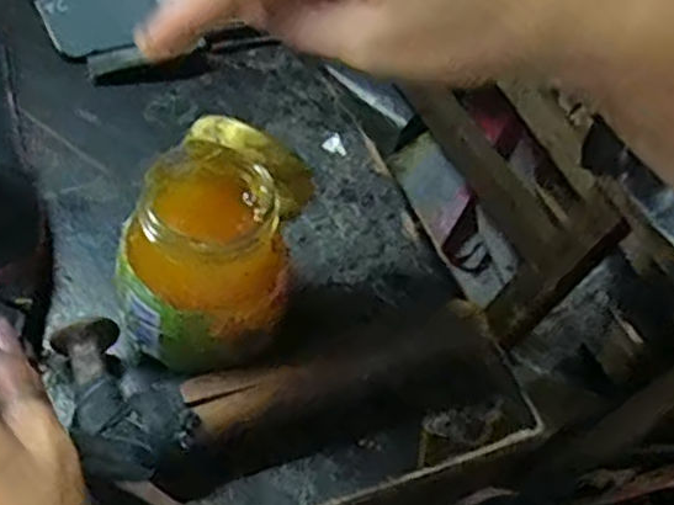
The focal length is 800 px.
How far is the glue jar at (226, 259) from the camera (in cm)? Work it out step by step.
Opposite edges: (238, 119), (178, 371)
Real size ≈ 10.4 cm
Size in the image = √((238 − 178)² + (371 − 119)²) = 259 px
Depth = focal length × real size ÷ size in the image = 800 × 10.4 ÷ 259 = 32.1 cm
